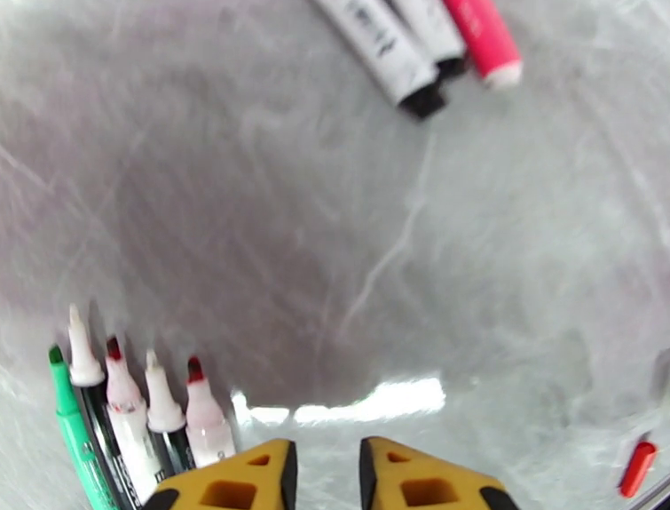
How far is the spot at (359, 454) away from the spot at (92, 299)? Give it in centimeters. 11.4 cm.
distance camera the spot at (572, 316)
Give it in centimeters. 12.9 cm.
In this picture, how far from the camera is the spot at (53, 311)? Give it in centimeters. 11.0 cm.
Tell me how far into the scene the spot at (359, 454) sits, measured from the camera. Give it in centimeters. 12.6 cm.
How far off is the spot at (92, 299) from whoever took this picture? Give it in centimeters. 11.1 cm.
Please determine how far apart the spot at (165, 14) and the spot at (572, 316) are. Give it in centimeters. 19.9 cm.
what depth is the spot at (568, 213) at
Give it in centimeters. 12.4 cm.
